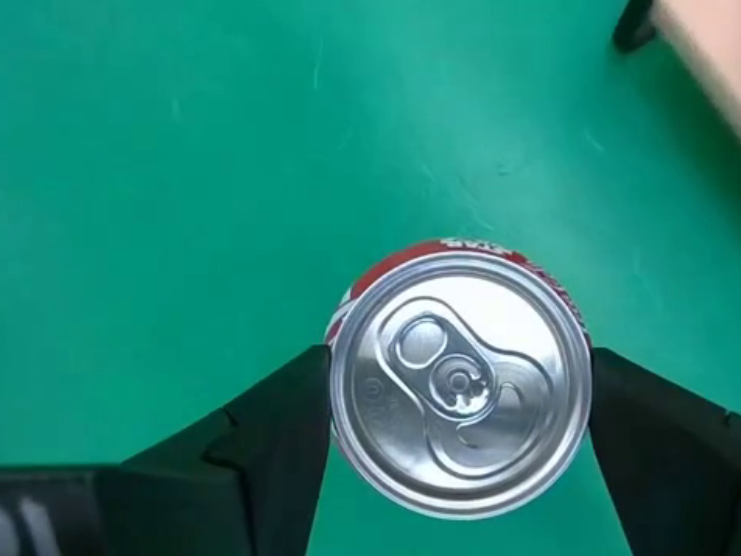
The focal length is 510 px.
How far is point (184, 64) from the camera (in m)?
0.283
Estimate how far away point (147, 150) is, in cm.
28.1
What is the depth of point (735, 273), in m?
0.243
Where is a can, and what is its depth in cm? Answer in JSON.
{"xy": [460, 340], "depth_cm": 10.0}
